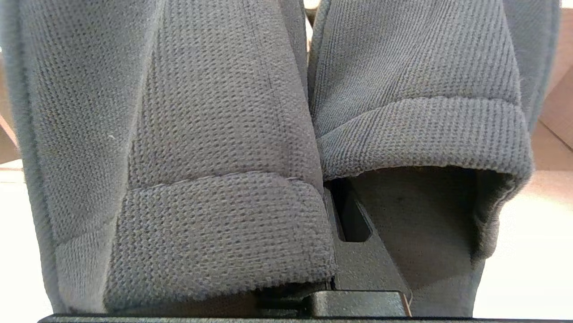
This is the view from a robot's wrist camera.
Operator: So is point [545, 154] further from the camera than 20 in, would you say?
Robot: yes
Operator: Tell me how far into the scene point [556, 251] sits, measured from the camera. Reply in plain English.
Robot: 34 in or so.
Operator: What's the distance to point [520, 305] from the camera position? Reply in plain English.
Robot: 29 in.
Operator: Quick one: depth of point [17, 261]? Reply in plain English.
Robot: About 28 in from the camera.
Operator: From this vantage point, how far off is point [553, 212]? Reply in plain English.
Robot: Roughly 38 in from the viewpoint.
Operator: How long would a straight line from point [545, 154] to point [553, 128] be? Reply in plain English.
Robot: 9 in or so.
